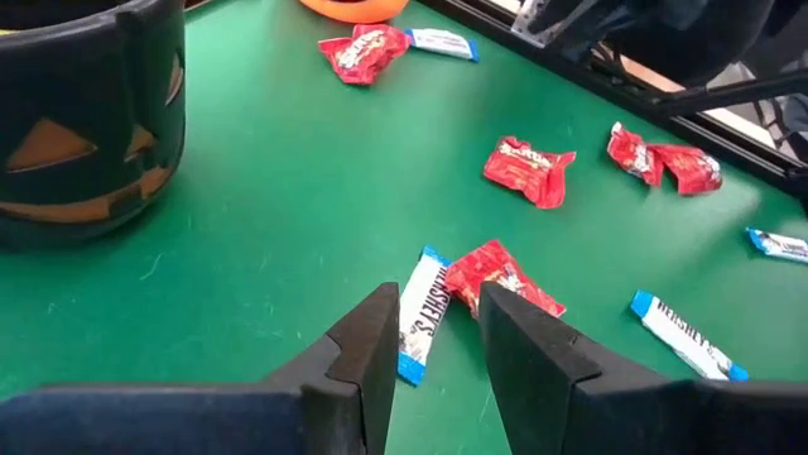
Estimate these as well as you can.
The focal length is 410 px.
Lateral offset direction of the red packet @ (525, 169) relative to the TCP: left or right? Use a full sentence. To center on the red packet @ (525, 169), the arm must translate right.
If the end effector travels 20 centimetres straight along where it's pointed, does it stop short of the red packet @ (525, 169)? yes
